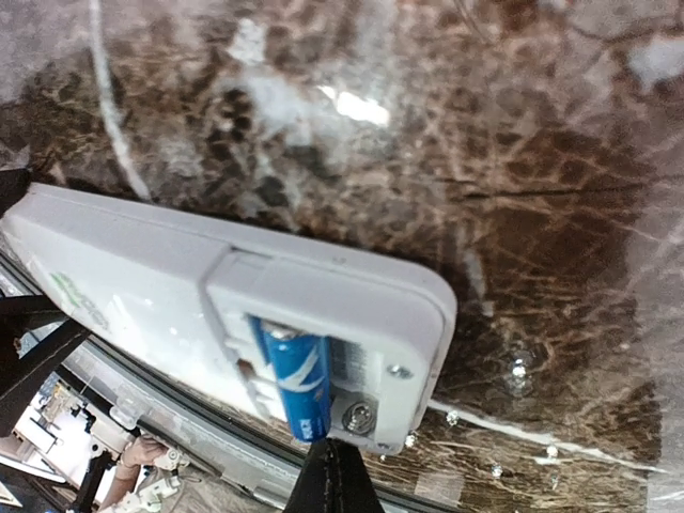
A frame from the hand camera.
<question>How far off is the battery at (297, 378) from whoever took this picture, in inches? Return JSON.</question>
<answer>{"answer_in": 2.3}</answer>
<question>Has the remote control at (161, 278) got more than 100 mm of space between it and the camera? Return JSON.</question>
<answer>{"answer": false}</answer>
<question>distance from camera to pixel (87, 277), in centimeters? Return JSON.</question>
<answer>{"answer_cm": 7.0}</answer>
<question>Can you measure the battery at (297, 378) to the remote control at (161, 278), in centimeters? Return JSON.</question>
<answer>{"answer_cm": 2.8}</answer>
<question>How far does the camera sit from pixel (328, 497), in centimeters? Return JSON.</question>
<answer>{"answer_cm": 6.3}</answer>
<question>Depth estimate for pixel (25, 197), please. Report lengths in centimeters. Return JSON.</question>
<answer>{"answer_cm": 7.8}</answer>
